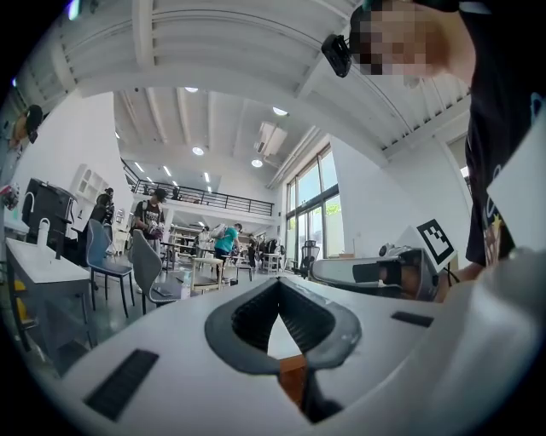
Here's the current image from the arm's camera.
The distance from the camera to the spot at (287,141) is 5.06 m.
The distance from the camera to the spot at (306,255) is 2.89 m.
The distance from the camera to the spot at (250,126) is 4.73 m.
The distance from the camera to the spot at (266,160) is 5.69 m.
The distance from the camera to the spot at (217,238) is 2.76 m.
